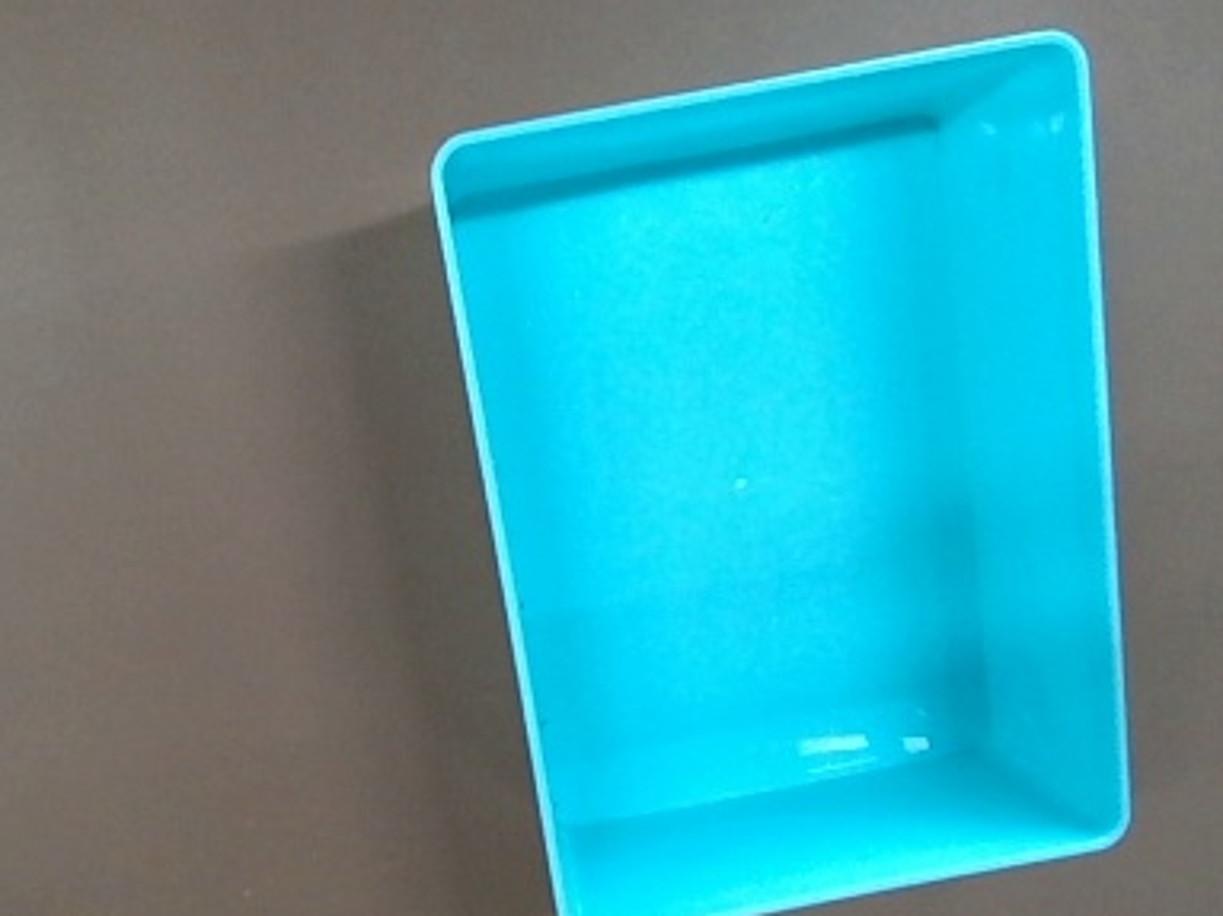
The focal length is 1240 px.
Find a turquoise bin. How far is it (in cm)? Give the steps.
Pixel: (783, 359)
Edge pixels: (497, 545), (1105, 440)
Size in pixels = √((1105 − 497)² + (545 − 440)²) = 617 px
Actual size ≈ 25.4 cm
Depth = focal length × actual size ÷ size in pixels = 1240 × 25.4 ÷ 617 = 51.0 cm
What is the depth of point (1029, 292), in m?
0.508
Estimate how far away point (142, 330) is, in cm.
54.2
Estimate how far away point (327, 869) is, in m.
0.594
